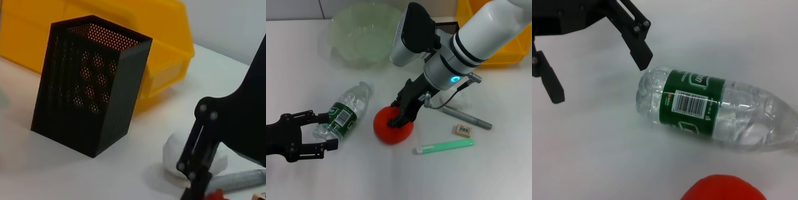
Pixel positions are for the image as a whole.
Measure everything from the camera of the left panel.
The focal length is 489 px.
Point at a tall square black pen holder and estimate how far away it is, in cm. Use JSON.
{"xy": [90, 85], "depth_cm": 44.9}
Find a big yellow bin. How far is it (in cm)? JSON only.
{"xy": [31, 8], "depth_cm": 58.4}
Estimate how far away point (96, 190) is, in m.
0.422
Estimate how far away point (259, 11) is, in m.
0.926
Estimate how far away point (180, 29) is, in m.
0.660
